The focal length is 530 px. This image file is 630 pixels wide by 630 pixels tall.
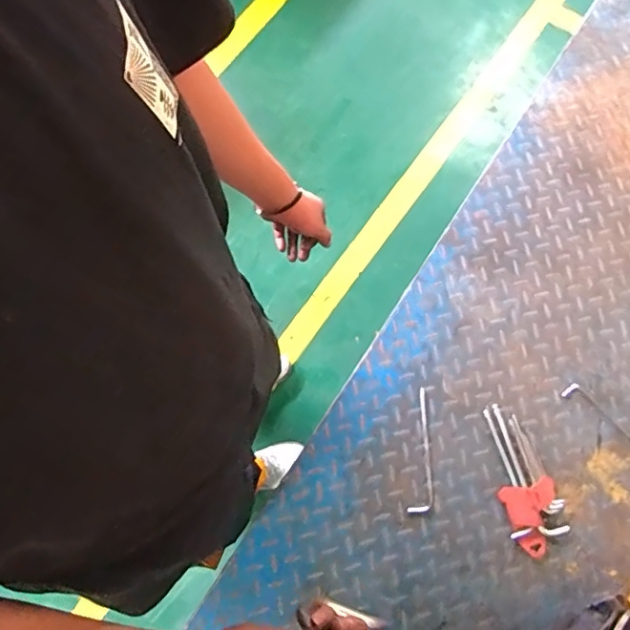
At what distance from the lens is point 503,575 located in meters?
0.749

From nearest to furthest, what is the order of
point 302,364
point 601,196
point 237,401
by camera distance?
point 237,401 → point 601,196 → point 302,364

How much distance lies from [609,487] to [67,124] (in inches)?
33.48

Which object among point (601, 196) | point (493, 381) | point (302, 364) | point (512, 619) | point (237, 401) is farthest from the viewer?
point (302, 364)

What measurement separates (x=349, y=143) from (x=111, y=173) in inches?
68.39

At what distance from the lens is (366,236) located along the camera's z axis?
1.751 m

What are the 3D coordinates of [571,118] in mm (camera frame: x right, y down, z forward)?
(478, -365, 1002)

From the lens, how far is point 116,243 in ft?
0.759

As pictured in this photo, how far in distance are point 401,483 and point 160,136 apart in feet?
2.176

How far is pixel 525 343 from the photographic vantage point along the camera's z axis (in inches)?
33.96

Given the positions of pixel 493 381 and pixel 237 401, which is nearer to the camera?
pixel 237 401

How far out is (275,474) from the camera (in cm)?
142.1

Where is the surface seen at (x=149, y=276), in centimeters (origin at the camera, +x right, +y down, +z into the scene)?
(-8.0, -1.9, 25.8)

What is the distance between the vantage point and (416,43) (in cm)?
200.5

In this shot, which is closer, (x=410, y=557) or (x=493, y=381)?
(x=410, y=557)

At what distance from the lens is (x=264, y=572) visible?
765 mm

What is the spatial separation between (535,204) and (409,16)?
4.713 feet

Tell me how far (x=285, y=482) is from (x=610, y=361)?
0.550m

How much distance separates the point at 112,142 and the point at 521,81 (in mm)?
2070

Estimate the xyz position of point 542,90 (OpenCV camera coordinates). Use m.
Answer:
(0.437, -0.432, 1.035)

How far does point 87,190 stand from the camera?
8.33 inches

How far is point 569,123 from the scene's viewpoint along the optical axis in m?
0.999

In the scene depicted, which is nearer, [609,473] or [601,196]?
[609,473]
